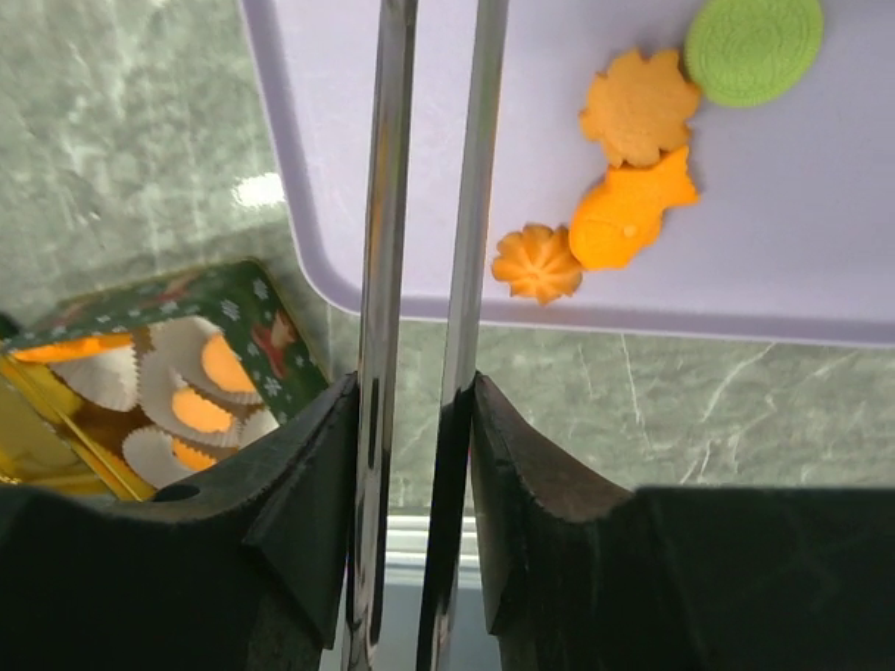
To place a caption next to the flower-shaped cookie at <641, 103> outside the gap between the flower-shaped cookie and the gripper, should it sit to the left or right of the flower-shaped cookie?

right

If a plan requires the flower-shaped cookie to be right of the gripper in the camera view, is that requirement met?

yes

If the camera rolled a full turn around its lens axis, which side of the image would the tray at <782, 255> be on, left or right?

right

